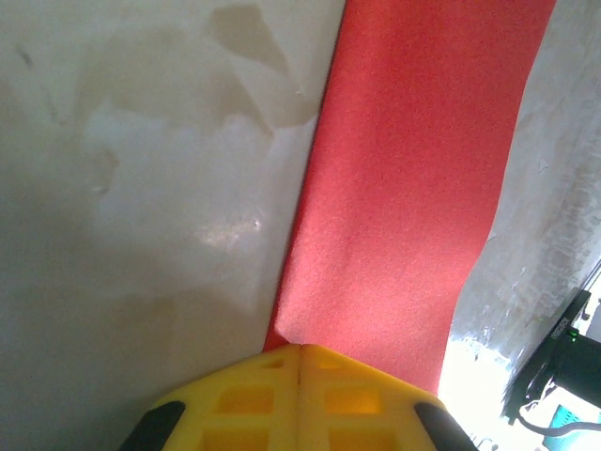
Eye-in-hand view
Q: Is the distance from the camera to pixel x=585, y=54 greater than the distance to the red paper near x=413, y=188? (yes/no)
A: Yes
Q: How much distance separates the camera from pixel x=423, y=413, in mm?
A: 61 millimeters
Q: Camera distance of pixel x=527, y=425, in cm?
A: 36.5 centimeters
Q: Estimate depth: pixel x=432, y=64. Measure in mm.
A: 89 millimeters
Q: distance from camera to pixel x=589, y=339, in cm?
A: 38.4 centimeters
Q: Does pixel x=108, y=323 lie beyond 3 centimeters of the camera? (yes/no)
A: Yes
